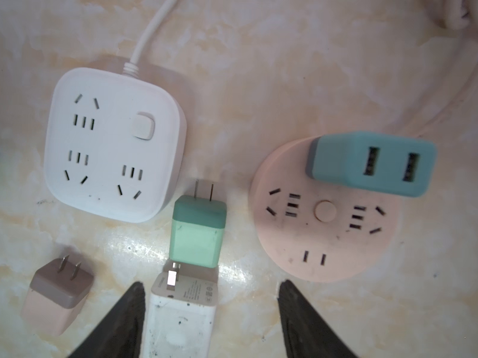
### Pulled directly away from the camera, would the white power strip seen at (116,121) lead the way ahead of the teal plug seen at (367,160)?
yes

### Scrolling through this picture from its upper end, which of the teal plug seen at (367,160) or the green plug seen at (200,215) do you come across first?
the teal plug

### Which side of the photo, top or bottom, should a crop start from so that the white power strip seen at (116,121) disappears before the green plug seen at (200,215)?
top

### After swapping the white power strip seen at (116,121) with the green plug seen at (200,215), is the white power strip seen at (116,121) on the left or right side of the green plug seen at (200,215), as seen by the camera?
right

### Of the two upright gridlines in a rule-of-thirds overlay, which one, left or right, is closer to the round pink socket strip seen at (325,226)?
right

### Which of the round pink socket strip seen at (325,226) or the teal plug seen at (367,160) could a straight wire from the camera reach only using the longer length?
the round pink socket strip

